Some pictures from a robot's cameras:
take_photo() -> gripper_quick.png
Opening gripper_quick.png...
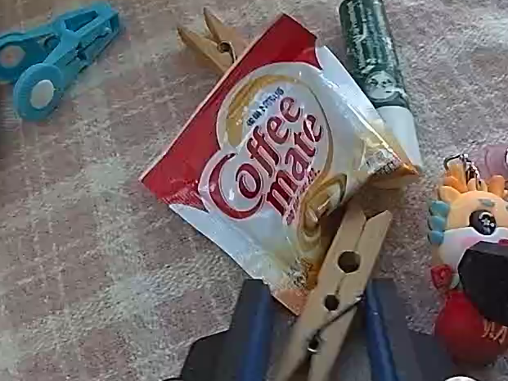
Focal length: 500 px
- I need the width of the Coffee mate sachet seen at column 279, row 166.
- Approx. 5.6 cm
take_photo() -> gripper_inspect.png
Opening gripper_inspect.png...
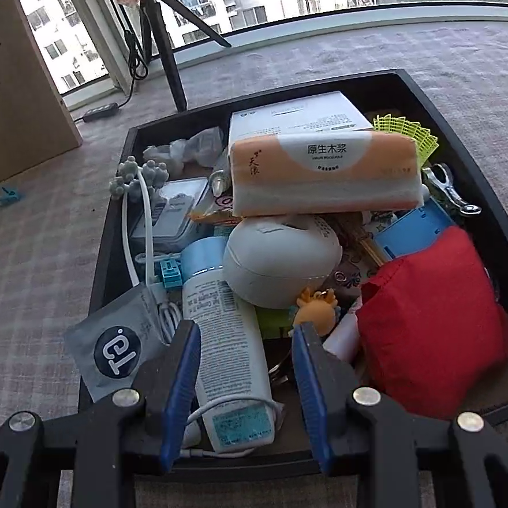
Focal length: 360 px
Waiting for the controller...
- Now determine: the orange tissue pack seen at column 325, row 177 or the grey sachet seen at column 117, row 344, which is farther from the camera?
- The grey sachet
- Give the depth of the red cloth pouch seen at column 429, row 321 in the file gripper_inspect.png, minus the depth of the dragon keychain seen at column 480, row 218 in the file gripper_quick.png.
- 5.3 cm
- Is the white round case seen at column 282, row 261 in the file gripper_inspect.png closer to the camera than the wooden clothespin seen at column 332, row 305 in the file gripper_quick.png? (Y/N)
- N
